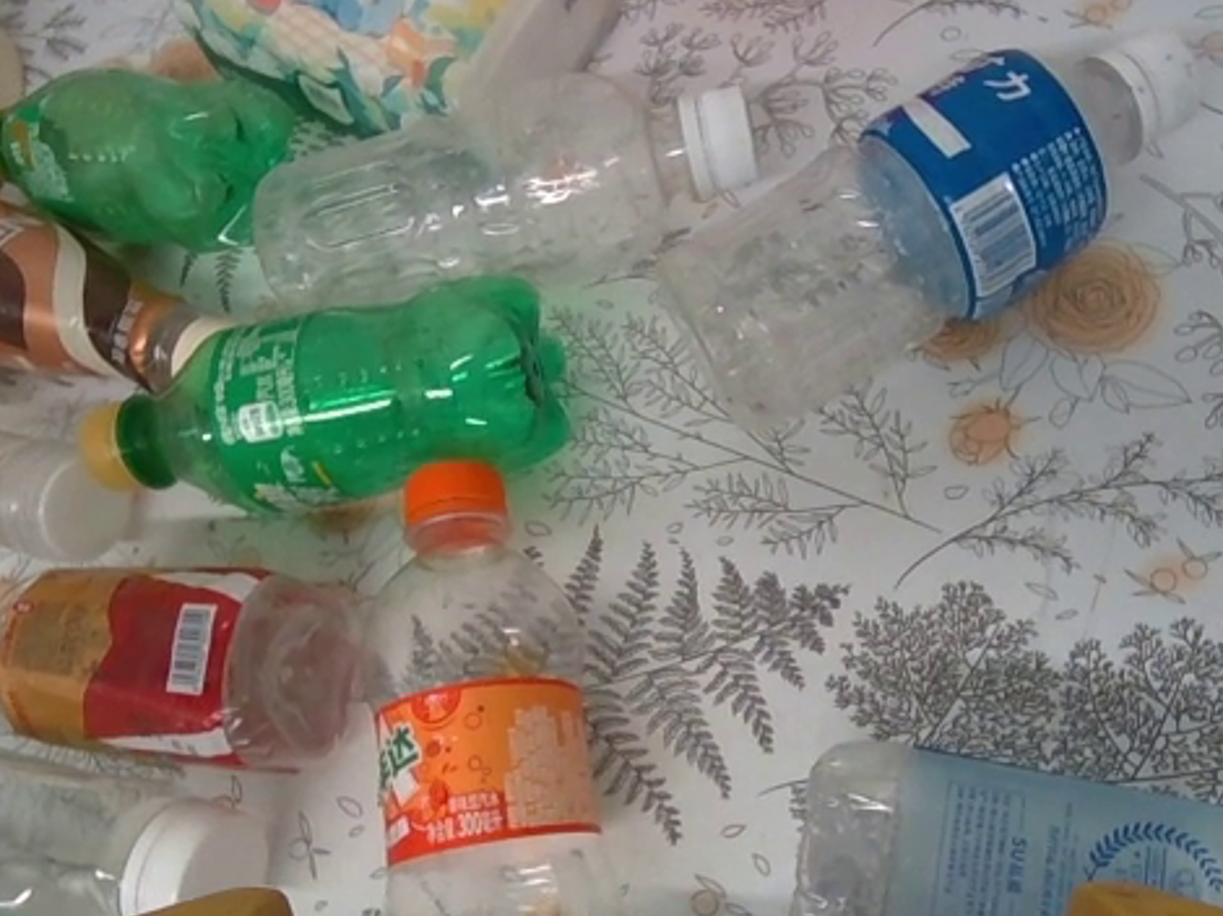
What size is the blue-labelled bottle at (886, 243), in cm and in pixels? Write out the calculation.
Physical span ≈ 16.3 cm
Endpoints: (697, 352), (1194, 68)
Apparent span = sqrt((1194 - 697)^2 + (352 - 68)^2) = 572 px
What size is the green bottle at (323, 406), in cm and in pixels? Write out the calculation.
Physical span ≈ 16.2 cm
Endpoints: (85, 452), (563, 361)
Apparent span = sqrt((563 - 85)^2 + (452 - 361)^2) = 487 px
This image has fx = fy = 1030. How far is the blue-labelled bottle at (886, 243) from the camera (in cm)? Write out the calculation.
Distance from the camera = focal length * physical span / apparent span = 1030 * 16.3 / 572 = 29.4 cm
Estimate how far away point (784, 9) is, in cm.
37.9
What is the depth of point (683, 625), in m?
0.32
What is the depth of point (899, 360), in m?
0.30
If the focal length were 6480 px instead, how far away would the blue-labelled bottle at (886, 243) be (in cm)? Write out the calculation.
Distance from the camera = focal length * physical span / apparent span = 6480 * 16.3 / 572 = 184.7 cm
